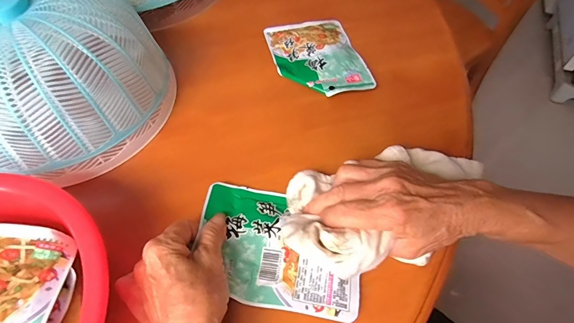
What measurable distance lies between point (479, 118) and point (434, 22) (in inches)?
44.76

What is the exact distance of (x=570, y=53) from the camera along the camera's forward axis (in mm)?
1294

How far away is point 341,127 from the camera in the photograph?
394mm

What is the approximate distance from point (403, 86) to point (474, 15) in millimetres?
766

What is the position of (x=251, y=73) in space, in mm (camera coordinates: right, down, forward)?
(-46, -114, 447)

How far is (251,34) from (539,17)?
173.7cm

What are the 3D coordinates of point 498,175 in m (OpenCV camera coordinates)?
(0.887, 0.057, 1.447)

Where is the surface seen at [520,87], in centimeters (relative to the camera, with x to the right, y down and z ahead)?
(94.4, -29.8, 139.3)

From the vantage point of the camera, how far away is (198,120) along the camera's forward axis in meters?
0.41

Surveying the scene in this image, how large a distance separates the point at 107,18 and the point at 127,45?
29 mm

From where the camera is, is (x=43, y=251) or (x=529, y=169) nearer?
(x=43, y=251)

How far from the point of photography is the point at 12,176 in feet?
0.93

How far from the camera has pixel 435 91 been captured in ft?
1.39

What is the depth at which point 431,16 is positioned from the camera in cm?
49.9

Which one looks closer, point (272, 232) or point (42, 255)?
point (42, 255)

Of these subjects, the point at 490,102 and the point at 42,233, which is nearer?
the point at 42,233

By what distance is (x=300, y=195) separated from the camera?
33.6 centimetres

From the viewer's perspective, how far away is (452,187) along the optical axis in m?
0.29

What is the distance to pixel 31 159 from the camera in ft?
1.09

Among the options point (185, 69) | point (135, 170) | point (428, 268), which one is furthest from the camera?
point (185, 69)

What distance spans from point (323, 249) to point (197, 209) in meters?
0.14

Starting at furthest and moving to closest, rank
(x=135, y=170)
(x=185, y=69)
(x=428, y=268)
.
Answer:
1. (x=185, y=69)
2. (x=135, y=170)
3. (x=428, y=268)

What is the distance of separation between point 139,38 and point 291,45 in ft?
0.63
